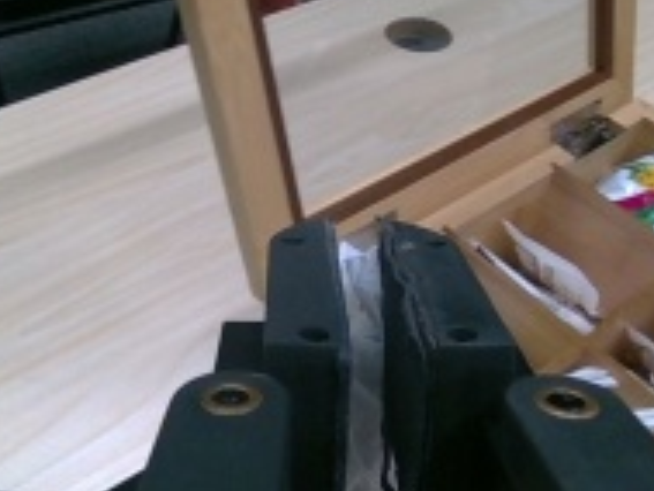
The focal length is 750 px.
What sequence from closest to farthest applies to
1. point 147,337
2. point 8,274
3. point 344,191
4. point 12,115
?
point 344,191
point 147,337
point 8,274
point 12,115

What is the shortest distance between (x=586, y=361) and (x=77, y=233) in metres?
0.27

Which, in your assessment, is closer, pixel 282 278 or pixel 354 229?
pixel 282 278

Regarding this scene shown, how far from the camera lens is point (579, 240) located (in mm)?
344

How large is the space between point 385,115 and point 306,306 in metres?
0.22

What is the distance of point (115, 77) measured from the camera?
509 millimetres

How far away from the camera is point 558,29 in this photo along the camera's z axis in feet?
1.15

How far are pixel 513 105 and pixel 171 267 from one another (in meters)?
0.19

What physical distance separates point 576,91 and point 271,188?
0.18 m

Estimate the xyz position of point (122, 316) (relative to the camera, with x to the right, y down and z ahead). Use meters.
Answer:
(-0.100, 0.035, 0.363)

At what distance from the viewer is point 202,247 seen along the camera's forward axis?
39.8 cm

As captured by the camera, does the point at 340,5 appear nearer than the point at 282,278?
No

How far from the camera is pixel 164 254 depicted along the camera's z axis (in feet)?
1.29

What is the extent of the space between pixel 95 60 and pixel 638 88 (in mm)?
1346

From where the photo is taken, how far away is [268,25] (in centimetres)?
24.7

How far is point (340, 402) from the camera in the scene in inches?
3.22

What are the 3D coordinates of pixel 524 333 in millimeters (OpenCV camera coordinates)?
(75, 34, 291)

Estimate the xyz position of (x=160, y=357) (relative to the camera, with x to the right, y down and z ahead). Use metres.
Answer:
(-0.078, 0.052, 0.346)

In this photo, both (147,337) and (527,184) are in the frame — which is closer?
(527,184)

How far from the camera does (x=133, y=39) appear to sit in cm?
169.3

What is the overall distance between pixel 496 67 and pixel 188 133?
0.21 meters

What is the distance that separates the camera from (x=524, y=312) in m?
0.29

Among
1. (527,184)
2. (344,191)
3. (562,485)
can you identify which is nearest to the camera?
(562,485)
